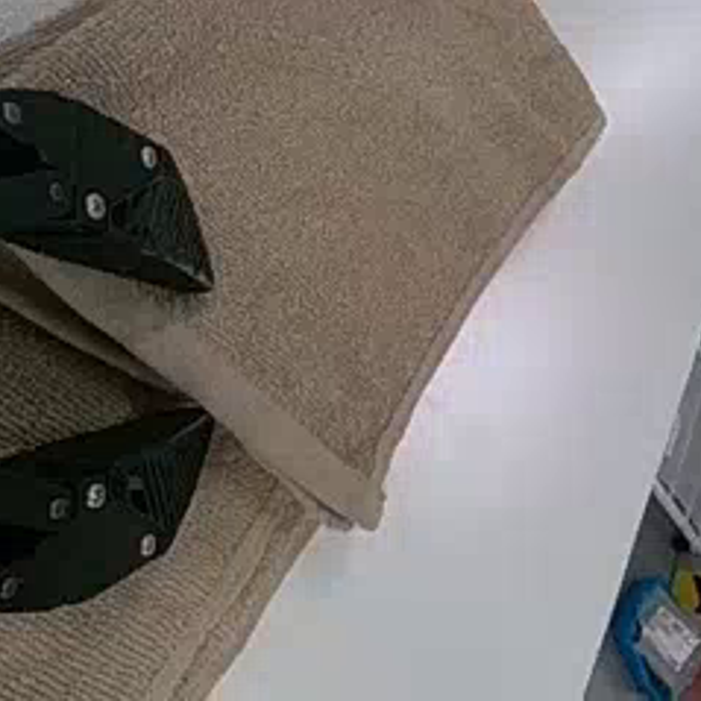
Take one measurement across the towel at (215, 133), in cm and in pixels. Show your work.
Real size ≈ 18.4 cm
Opposite edges: (34, 30), (483, 286)
Apparent size = √((483 - 34)² + (286 - 30)²) = 517 px
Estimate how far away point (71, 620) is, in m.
0.176
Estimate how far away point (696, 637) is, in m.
1.761
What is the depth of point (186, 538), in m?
0.198
